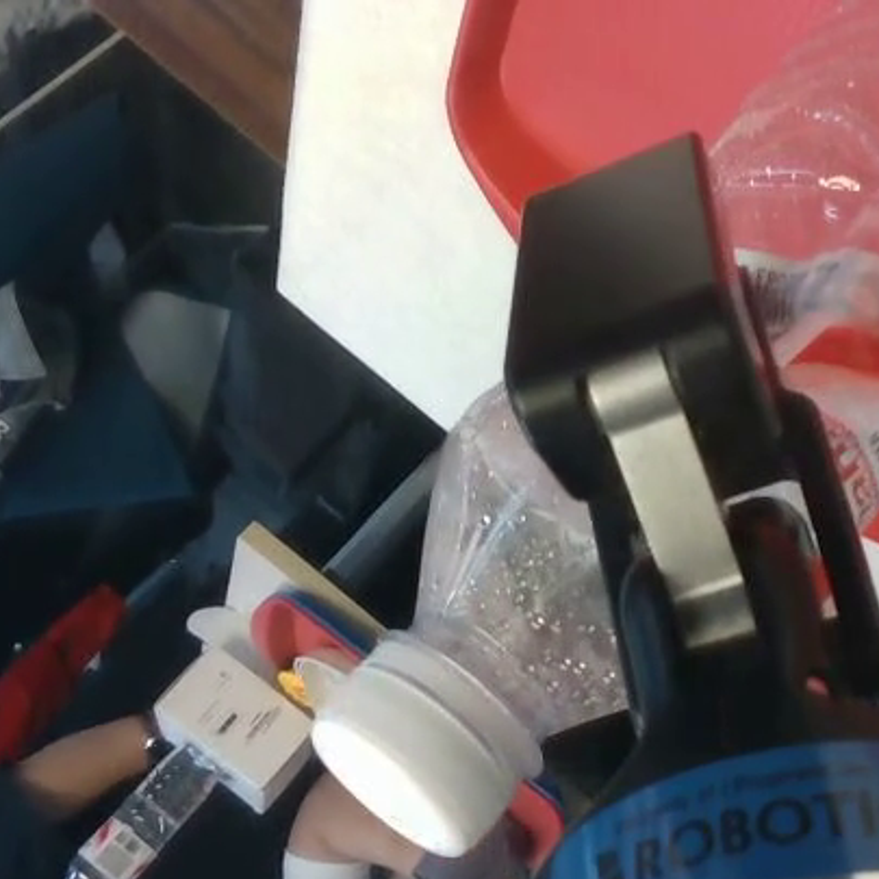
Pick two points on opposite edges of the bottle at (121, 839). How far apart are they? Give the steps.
True span ≈ 6.0 cm
Edge pixels: (104, 824), (149, 865)
Apparent span = √((149 − 104)² + (865 − 824)²) = 61 px
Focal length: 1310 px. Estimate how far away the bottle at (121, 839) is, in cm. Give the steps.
Depth = focal length × true span / apparent span = 1310 × 6.0 / 61 = 128.9 cm
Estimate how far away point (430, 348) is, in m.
0.60
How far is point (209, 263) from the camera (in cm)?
233.1
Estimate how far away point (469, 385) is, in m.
0.61
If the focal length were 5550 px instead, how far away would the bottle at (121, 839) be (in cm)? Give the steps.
Depth = focal length × true span / apparent span = 5550 × 6.0 / 61 = 545.9 cm
